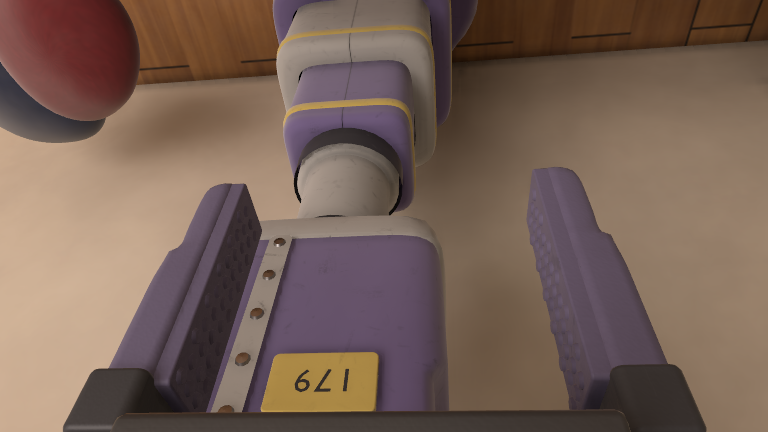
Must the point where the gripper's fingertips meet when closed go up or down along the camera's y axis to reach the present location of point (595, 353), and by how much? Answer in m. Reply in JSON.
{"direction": "down", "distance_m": 0.026}

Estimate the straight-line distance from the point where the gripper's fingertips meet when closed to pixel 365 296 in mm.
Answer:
228

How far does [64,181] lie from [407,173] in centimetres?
86.1

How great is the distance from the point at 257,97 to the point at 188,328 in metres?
1.264

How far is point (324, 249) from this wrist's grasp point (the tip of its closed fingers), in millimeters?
268

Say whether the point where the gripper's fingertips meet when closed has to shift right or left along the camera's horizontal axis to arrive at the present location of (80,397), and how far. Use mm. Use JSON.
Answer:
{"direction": "left", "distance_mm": 50}

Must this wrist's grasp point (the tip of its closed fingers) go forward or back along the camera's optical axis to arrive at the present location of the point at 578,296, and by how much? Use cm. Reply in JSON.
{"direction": "back", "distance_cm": 3.8}

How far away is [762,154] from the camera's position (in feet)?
3.080

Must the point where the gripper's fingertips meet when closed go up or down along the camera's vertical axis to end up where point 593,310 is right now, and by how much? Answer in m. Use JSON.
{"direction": "down", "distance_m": 0.020}

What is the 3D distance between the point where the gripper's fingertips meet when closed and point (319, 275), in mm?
249

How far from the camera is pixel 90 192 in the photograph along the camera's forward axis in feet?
3.450

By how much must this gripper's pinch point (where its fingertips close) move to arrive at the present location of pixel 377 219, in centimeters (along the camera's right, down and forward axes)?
(-0.6, 0.7, 28.6)

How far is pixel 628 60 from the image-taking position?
1.246 metres

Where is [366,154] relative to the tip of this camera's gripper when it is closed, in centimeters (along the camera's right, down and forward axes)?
(-1.9, -6.0, 40.8)

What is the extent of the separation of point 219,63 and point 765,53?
133.3 centimetres

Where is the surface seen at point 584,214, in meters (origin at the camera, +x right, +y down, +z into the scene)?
(0.042, 0.000, 0.107)

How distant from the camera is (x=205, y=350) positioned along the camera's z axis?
0.100 meters

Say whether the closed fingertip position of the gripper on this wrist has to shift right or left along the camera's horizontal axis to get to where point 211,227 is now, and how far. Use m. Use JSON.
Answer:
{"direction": "left", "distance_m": 0.040}

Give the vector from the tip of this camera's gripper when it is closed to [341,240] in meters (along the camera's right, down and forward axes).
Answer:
(-0.034, 0.023, 0.269)

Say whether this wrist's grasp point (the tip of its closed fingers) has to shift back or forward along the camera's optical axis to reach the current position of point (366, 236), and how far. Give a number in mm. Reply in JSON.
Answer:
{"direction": "forward", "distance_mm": 271}
